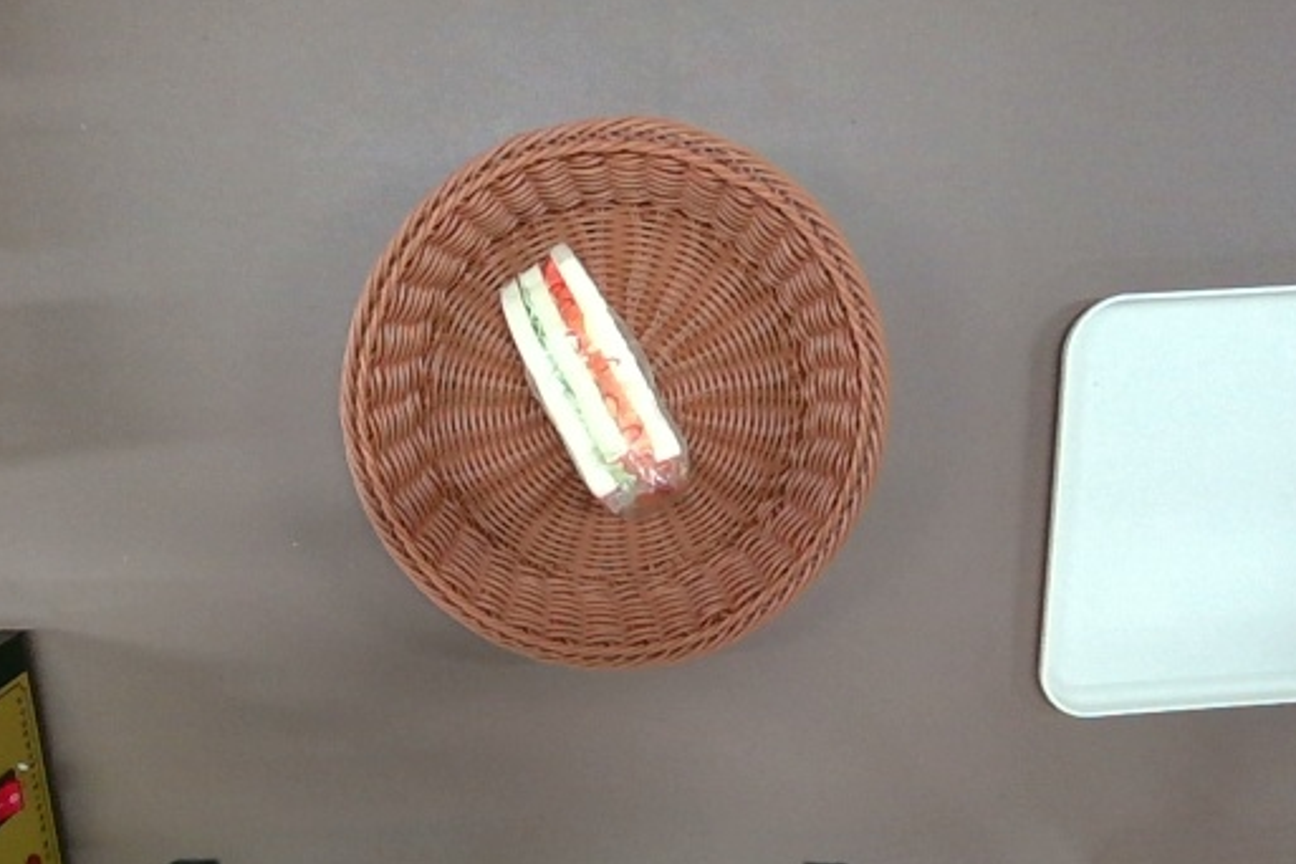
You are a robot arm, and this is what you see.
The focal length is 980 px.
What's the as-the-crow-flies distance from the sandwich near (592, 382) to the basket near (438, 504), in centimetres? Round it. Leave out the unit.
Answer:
14
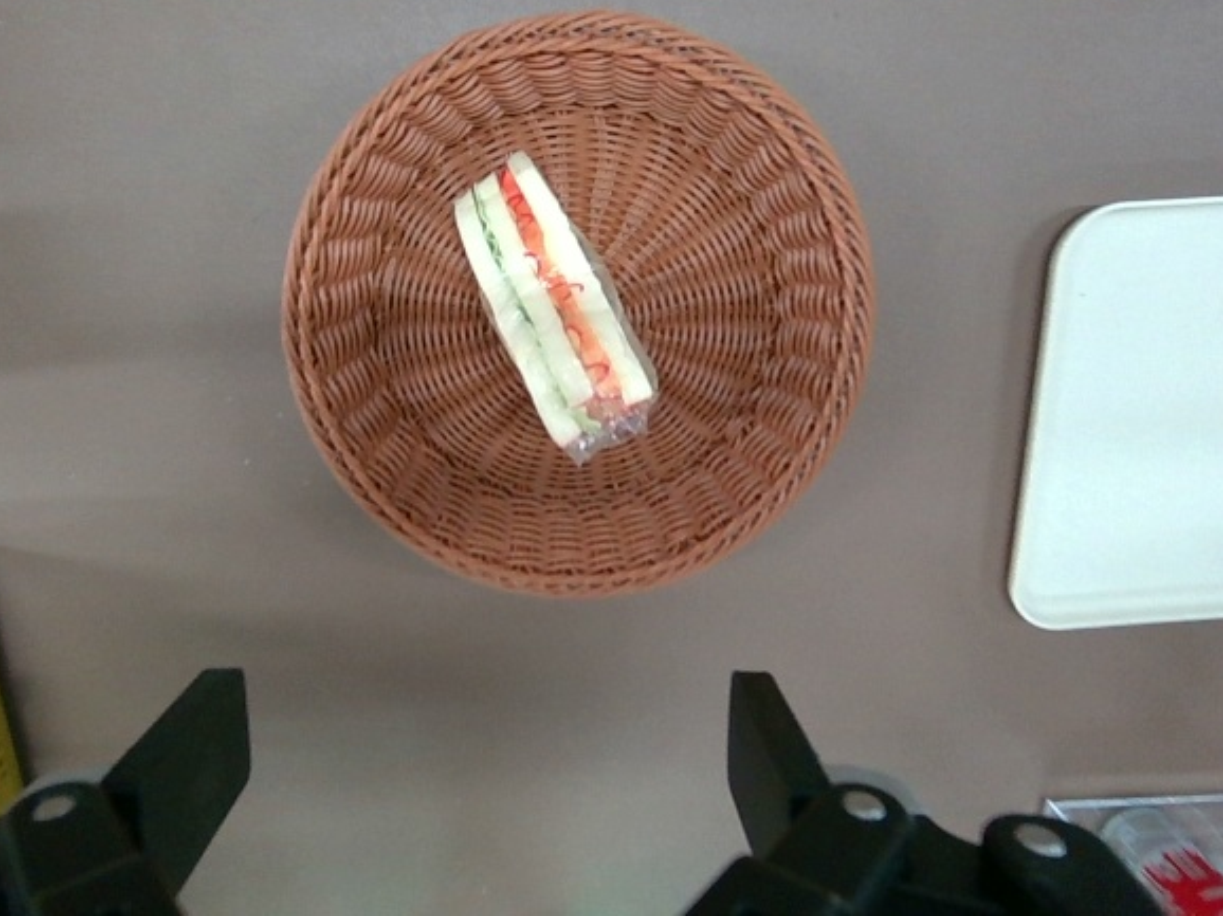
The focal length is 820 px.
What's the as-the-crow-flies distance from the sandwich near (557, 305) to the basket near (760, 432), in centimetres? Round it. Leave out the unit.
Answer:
16
